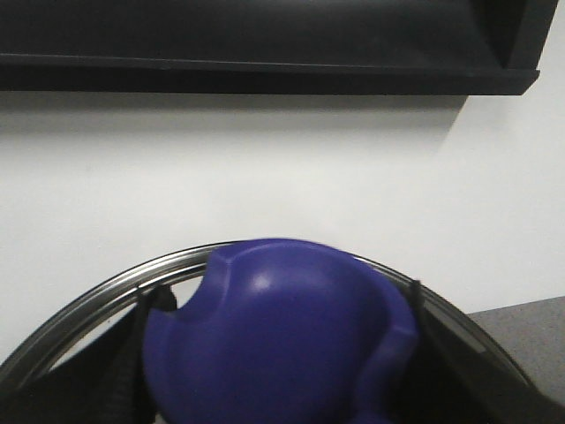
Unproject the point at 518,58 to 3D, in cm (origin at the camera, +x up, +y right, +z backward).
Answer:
(11.5, 19.9, -37.1)

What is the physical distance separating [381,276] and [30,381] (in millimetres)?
115

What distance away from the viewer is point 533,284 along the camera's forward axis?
0.601 meters

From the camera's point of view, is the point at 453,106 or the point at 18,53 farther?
the point at 453,106

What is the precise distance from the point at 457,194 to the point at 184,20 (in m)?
0.348

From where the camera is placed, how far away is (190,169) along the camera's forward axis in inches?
15.18

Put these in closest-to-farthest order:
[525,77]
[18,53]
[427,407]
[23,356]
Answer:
[427,407] < [23,356] < [18,53] < [525,77]

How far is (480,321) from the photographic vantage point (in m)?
0.573

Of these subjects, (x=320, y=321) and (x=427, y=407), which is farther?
(x=320, y=321)

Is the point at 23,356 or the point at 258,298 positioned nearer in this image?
the point at 258,298

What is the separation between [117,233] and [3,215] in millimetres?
86

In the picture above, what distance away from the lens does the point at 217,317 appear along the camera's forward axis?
10.4 centimetres

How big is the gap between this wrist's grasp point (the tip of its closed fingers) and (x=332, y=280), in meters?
0.017

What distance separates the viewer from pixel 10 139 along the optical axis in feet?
1.091

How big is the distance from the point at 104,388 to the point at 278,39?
0.968ft

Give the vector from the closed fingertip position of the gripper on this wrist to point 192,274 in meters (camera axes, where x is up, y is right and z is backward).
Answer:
(0.001, -0.036, -0.058)

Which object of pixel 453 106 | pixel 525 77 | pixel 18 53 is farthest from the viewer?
pixel 453 106

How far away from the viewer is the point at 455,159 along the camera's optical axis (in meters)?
0.475

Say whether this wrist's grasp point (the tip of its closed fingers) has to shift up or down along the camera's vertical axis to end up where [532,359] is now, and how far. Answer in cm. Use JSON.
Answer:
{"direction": "down", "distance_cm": 16.2}

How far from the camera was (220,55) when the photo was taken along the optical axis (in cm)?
31.0

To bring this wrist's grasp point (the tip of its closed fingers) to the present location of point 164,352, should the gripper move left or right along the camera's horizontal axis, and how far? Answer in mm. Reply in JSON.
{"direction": "left", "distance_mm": 24}

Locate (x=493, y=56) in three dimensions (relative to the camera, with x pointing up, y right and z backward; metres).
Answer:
(0.120, 0.182, -0.380)

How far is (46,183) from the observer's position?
0.352 metres

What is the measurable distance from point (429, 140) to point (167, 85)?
280 millimetres

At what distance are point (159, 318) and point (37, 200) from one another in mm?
312

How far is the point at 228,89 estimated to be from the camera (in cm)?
31.5

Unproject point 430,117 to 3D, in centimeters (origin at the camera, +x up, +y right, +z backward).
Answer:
(7.8, 15.1, -44.7)
